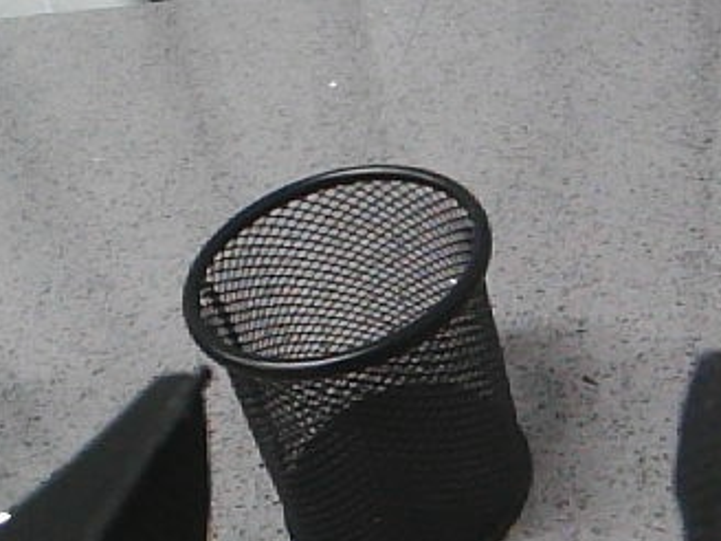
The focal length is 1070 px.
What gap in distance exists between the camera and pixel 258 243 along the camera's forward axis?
33.8 centimetres

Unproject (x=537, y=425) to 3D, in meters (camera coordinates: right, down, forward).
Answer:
(0.060, 0.052, 0.367)

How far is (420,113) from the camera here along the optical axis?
0.545 meters

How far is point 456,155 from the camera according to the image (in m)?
0.506

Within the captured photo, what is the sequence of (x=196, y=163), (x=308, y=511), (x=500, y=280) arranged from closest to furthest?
(x=308, y=511) → (x=500, y=280) → (x=196, y=163)

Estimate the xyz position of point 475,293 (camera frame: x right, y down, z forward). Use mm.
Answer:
(31, 6, 293)

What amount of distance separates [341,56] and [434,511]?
1.153 feet

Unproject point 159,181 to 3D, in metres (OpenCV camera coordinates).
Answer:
(-0.100, -0.045, 0.548)

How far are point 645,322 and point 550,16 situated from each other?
0.856 feet

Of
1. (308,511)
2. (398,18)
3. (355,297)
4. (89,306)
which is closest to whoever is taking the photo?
(308,511)

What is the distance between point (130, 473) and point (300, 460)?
0.220 meters

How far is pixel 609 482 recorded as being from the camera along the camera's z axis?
0.340m

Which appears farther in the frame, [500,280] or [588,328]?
[500,280]

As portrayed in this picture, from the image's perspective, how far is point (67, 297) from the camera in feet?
1.598

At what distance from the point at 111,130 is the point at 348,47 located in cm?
14.1

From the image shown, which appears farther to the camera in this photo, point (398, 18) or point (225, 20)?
point (225, 20)

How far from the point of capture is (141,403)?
10.8cm

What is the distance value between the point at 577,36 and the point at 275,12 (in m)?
0.210

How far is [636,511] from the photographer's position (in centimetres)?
33.0

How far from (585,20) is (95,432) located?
1.108 ft

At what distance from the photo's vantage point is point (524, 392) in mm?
380

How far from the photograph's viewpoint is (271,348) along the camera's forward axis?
352 mm
